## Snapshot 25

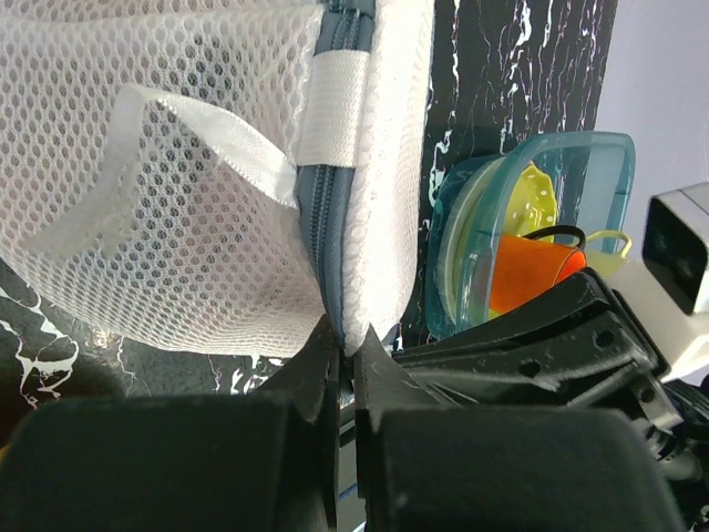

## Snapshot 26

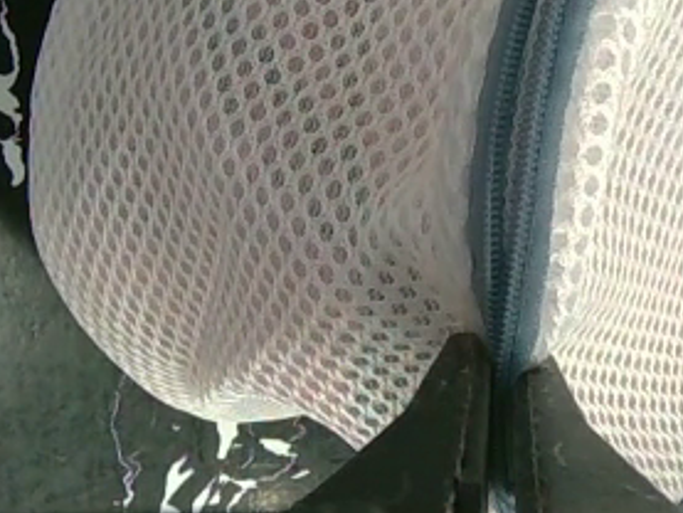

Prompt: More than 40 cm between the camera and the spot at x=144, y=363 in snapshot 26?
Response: No.

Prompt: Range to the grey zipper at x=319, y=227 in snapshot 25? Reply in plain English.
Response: Depth: 10.3 cm.

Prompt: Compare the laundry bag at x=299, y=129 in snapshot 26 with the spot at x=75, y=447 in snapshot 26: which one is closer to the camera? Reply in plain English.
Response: Going with the laundry bag at x=299, y=129 in snapshot 26.

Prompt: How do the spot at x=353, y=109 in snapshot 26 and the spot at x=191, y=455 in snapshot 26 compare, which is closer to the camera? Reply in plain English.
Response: the spot at x=353, y=109 in snapshot 26

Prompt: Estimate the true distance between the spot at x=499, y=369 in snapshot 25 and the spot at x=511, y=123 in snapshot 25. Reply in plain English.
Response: Close to 37.2 cm.

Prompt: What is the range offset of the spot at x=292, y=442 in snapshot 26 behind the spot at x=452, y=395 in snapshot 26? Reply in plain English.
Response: The spot at x=292, y=442 in snapshot 26 is 20.7 cm farther back.

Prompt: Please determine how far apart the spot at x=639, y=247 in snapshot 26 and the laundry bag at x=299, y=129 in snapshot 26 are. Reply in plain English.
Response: Estimated: 5.8 cm.

